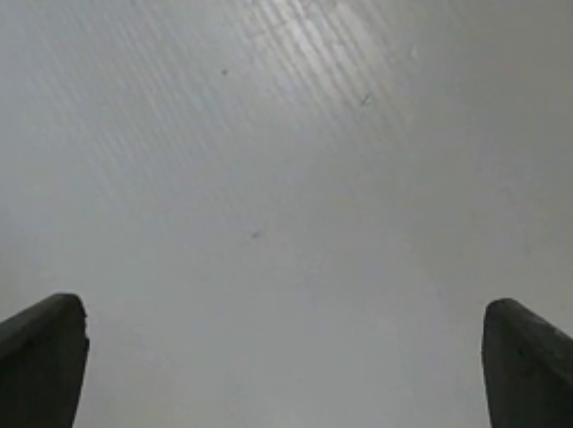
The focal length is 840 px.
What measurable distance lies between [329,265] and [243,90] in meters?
0.07

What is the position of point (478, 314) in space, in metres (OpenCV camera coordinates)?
(0.068, 0.035, 0.294)

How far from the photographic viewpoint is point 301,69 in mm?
300

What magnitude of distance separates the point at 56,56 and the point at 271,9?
0.08 meters

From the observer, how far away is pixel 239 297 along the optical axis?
0.30 metres

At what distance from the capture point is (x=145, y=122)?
0.31 meters

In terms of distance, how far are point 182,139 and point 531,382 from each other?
0.21 metres

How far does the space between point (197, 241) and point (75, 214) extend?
1.81 inches

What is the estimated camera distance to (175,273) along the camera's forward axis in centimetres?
30.4

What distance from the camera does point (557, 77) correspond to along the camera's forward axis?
291 millimetres

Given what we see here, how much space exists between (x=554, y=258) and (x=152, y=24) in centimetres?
16.7

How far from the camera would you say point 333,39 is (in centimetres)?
29.9

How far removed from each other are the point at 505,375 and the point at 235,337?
0.18 metres

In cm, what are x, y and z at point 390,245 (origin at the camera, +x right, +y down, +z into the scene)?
(3.7, 1.1, 29.7)

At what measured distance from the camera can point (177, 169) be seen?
305 millimetres

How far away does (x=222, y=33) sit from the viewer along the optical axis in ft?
0.99

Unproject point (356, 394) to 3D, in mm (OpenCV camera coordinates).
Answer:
(25, 64, 298)

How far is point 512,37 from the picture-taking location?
0.962ft
